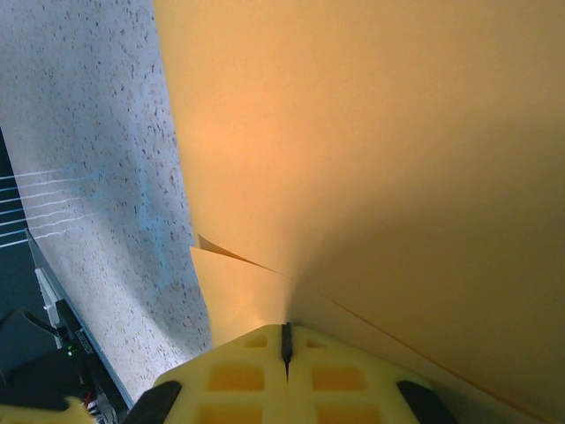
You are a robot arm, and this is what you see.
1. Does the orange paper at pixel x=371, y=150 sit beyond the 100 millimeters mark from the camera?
nope
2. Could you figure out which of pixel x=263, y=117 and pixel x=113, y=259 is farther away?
pixel x=113, y=259
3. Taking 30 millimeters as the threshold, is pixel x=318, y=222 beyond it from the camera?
yep
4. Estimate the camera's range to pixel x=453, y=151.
52 millimeters
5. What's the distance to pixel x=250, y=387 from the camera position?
71 millimeters
